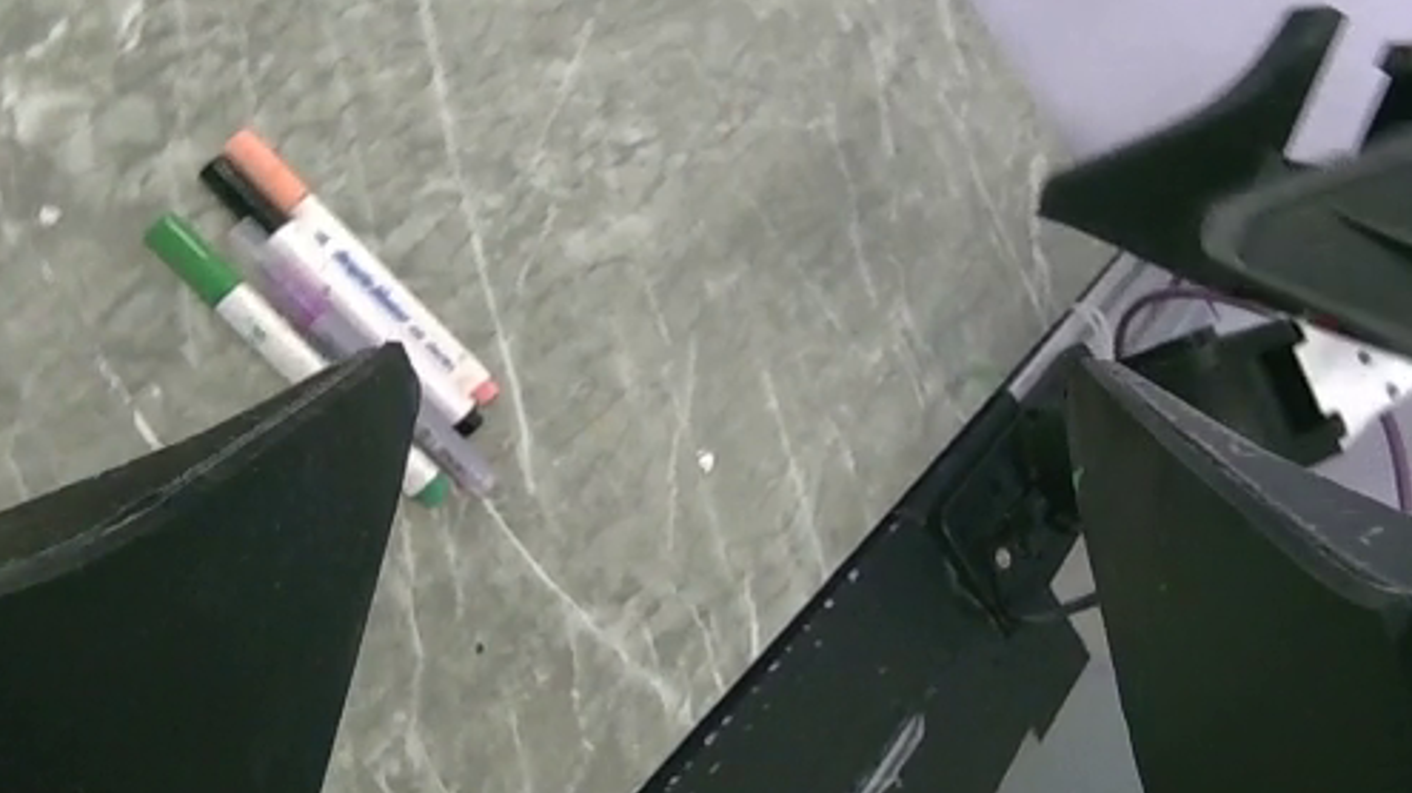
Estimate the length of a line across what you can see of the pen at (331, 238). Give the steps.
Physical size: about 12.2 cm
Opposite edges: (232, 137), (490, 400)
Apparent size = sqrt((490 - 232)^2 + (400 - 137)^2) = 368 px
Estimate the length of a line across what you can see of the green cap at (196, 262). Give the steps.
Physical size: about 3.0 cm
Opposite edges: (155, 223), (227, 292)
Apparent size = sqrt((227 - 155)^2 + (292 - 223)^2) = 100 px
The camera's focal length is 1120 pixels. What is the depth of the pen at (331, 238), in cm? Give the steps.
Depth = focal length * physical size / apparent size = 1120 * 12.2 / 368 = 37.1 cm
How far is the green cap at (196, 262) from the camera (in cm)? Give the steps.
Depth = focal length * physical size / apparent size = 1120 * 3.0 / 100 = 33.6 cm
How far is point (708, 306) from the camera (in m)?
0.491
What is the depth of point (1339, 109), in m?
0.718
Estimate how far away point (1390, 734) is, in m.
0.069
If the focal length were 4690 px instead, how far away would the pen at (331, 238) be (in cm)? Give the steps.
Depth = focal length * physical size / apparent size = 4690 * 12.2 / 368 = 155.5 cm
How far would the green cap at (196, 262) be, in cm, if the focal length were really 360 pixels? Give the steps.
Depth = focal length * physical size / apparent size = 360 * 3.0 / 100 = 10.8 cm
